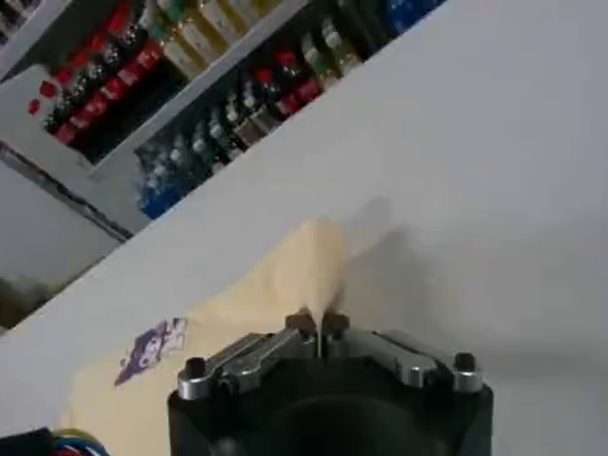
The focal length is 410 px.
The z-distance from the camera to pixel (144, 398) is 0.31 meters.
The camera sees pixel (277, 149) at a depth of 0.42 meters.
From the viewpoint, pixel (5, 205) is farther than pixel (586, 211) by approximately 1.86 meters.
Measured from the camera, pixel (242, 138) is 1.26 meters away.
